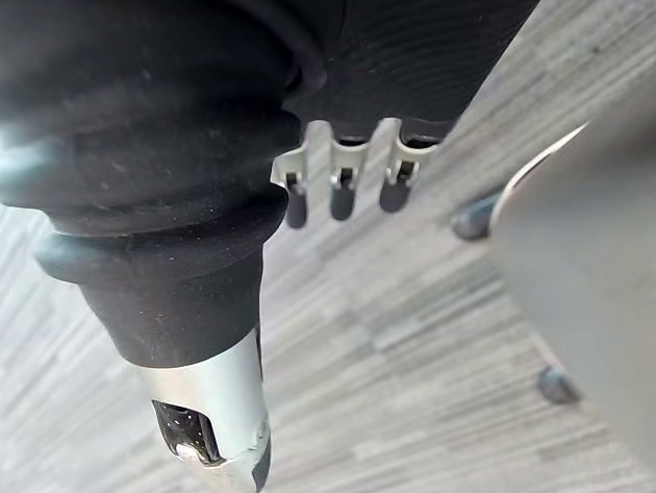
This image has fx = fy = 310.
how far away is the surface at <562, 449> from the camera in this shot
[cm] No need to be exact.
51 cm
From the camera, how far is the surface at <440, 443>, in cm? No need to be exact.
58 cm
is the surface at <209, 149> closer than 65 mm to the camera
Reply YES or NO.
YES
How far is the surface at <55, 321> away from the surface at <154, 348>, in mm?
1327 mm
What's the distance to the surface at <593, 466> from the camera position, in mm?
494 mm
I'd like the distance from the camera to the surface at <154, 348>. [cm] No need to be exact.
6 cm
